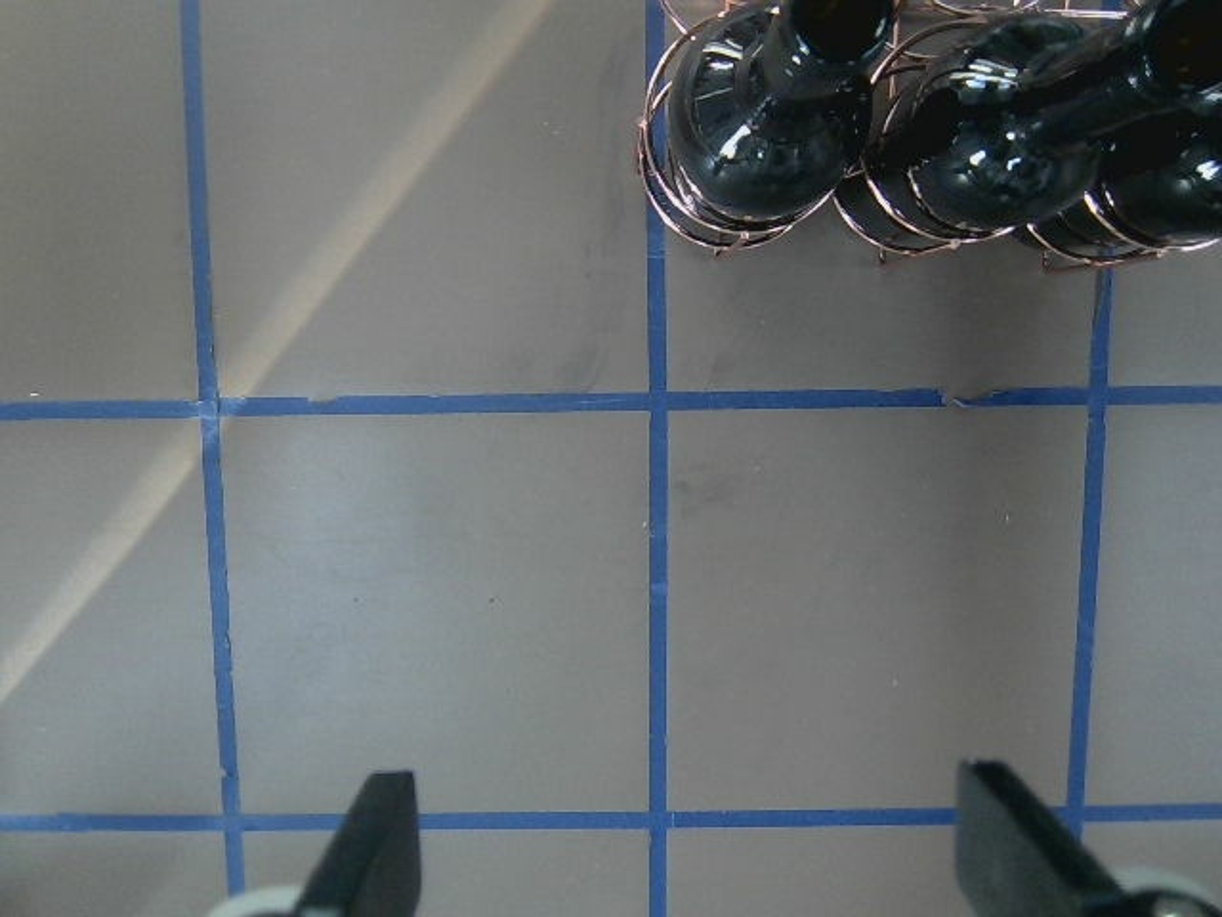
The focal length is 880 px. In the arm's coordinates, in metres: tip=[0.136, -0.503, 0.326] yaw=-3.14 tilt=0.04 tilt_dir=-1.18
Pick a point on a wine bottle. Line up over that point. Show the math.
Wine bottle: at (770, 86)
Where the gripper would land: (648, 530)
Error right in the picture ≈ 0.035 m
Error up in the picture ≈ 0.166 m
Picture right, in the arm's axes = (cos(yaw), sin(yaw)) = (cos(-3.14), sin(-3.14)) = (-1.000, -0.002)
Picture up, in the arm's axes = (-sin(yaw), cos(yaw)) = (0.002, -1.000)
Move = error right × picture right + error up × picture up = 0.035 × (-1.000, -0.002) + 0.166 × (0.002, -1.000) = (-0.035, -0.166) m
Target = tip + move = (0.136, -0.503) + (-0.035, -0.166) = (0.101, -0.669) m
Length of the move = √((-0.035)² + (-0.166)²) = 0.170 m
Lined up before the move (within 0.02 m)? 0.170 ≥ 0.02, so no
